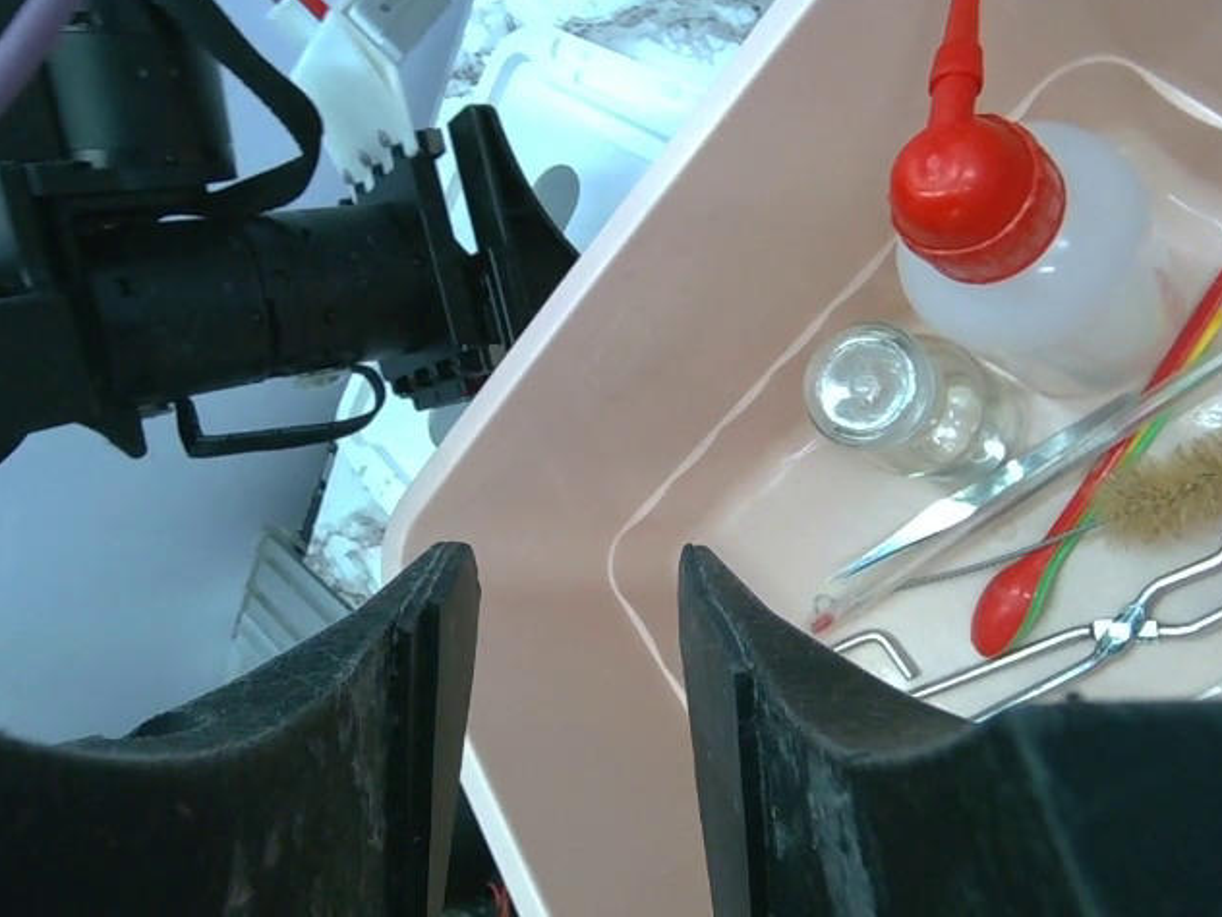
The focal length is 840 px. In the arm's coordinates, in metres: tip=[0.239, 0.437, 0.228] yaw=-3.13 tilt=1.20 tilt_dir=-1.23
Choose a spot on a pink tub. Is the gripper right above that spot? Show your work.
Pink tub: at (592, 434)
Going straight down, the gripper lands at: (965, 594)
Error right in the image: about -0.087 m
Error up in the image: about 0.056 m
Image right, in the arm's axes = (cos(yaw), sin(yaw)) = (cos(-3.13), sin(-3.13)) = (-1.000, -0.012)
Image up, in the arm's axes = (-sin(yaw), cos(yaw)) = (0.012, -1.000)
Move = error right * image right + error up * image up = -0.087 * (-1.000, -0.012) + 0.056 * (0.012, -1.000) = (0.088, -0.055) m
Target = tip + move = (0.239, 0.437) + (0.088, -0.055) = (0.327, 0.382) m
Length of the move = sqrt(0.088^2 + (-0.055)^2) = 0.104 m
Lined up (within 0.02 m)? 0.104 >= 0.02, so no
